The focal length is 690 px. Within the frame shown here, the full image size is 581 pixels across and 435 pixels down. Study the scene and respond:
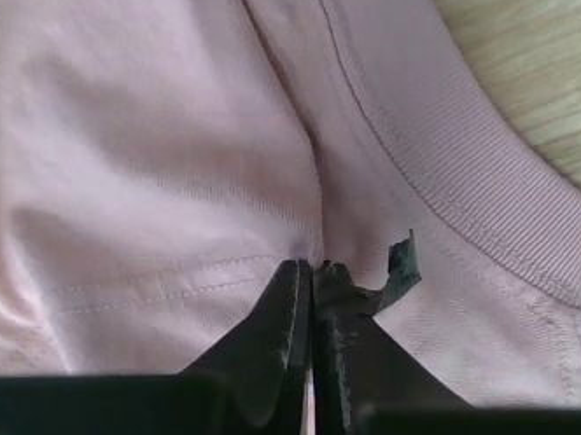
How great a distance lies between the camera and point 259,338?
101mm

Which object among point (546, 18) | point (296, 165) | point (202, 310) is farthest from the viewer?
point (202, 310)

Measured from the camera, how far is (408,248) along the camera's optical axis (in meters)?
0.159

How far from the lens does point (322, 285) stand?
0.130 m

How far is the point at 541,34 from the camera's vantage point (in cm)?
13.2

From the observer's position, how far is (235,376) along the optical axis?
0.086 m

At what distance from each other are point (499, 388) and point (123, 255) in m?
0.104

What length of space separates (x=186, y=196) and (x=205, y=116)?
2.1cm

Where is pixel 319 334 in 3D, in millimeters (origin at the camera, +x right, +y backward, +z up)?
(5, -106, -18)

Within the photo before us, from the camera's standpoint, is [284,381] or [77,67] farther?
[77,67]

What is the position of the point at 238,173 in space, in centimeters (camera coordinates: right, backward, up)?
(-1.2, -16.4, 1.0)

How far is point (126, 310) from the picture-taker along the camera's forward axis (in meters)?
0.193

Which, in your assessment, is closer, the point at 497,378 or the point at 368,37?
the point at 368,37

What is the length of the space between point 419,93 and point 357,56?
15 mm

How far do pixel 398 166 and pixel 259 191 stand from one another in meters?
0.034

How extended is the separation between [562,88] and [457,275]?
0.160 ft

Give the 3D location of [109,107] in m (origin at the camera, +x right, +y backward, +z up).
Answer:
(-0.044, -0.168, 0.027)

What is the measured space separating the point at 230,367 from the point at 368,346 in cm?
2.1

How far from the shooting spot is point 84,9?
15.9cm

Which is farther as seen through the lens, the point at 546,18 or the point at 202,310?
the point at 202,310

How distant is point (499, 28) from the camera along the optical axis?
13.4cm

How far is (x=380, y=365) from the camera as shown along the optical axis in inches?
3.58

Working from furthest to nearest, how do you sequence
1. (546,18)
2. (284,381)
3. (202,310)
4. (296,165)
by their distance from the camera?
1. (202,310)
2. (296,165)
3. (546,18)
4. (284,381)
